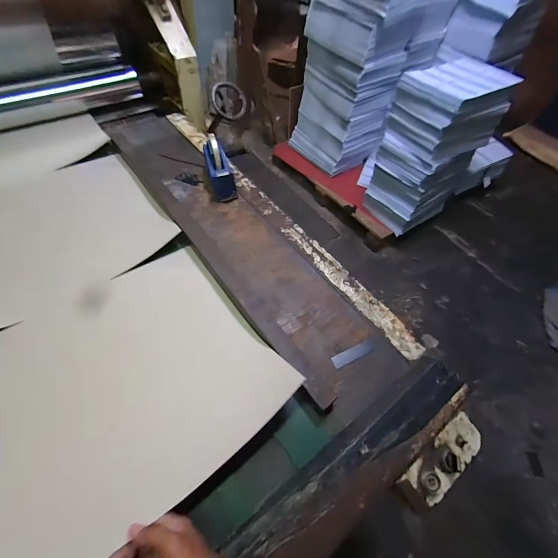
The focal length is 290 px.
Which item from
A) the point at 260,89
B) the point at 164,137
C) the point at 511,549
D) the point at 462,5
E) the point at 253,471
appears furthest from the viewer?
the point at 260,89

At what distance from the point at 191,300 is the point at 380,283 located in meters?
1.379

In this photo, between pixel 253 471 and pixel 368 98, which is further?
pixel 368 98

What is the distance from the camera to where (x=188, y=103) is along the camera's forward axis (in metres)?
1.021

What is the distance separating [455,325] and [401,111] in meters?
1.131

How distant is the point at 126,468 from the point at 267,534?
0.369 meters

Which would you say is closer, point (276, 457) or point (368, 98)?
point (276, 457)

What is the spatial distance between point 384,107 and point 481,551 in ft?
8.018

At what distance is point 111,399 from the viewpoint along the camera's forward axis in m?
0.635

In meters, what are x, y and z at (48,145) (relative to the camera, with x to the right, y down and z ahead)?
(-0.698, -0.406, 0.876)

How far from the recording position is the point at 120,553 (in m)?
0.328

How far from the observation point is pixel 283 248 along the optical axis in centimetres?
71.3

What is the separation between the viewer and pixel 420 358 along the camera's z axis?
58.0 centimetres

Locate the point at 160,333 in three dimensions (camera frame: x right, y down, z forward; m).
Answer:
(-0.307, 0.140, 0.747)

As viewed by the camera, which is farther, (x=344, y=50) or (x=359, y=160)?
(x=359, y=160)

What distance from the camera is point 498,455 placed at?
1276 millimetres

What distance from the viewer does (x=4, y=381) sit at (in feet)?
1.688

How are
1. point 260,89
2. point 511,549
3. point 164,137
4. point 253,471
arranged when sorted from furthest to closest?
point 260,89
point 511,549
point 164,137
point 253,471

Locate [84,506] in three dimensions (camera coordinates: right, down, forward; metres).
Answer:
(-0.360, 0.421, 0.533)

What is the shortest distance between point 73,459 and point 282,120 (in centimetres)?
269.5

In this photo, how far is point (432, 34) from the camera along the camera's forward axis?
5.422ft

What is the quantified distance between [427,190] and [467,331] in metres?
0.776

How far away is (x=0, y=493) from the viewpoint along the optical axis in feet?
1.512
